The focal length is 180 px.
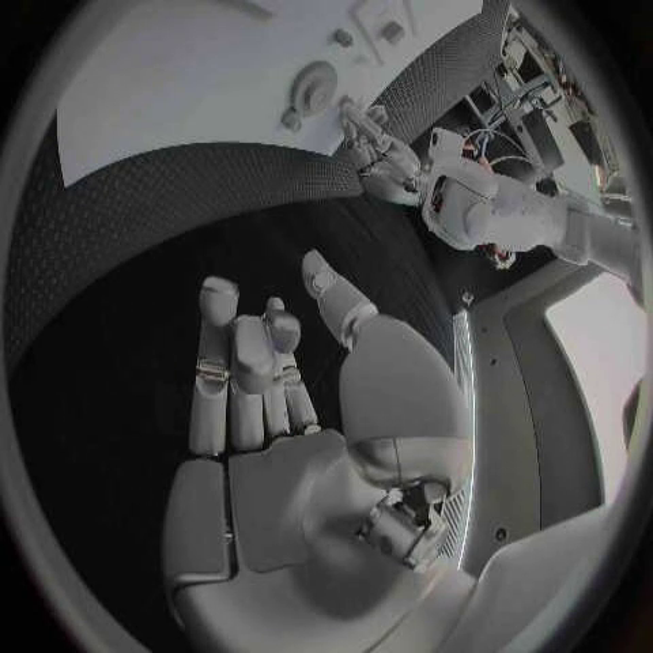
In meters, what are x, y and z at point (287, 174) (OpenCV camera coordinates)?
(-0.060, -0.219, 0.287)

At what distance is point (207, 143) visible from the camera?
0.13 meters

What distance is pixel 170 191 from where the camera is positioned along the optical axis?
0.14 metres

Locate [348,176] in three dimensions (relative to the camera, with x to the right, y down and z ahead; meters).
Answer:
(0.083, -0.356, 0.474)

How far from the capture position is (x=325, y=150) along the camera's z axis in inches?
11.29

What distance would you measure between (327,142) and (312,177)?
0.306 ft

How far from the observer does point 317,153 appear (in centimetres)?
28.4

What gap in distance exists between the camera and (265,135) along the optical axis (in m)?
0.17

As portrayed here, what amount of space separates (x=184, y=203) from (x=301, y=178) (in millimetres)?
237

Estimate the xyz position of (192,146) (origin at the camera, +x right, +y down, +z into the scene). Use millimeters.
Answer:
(-127, -143, 121)

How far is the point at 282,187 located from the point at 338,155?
0.14 metres

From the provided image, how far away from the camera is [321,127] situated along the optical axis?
0.22m

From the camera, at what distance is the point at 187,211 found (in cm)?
18.3

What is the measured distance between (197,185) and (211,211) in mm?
56

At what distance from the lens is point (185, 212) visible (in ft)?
0.60

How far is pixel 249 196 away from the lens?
0.26 m

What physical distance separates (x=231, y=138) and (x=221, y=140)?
0.52 inches
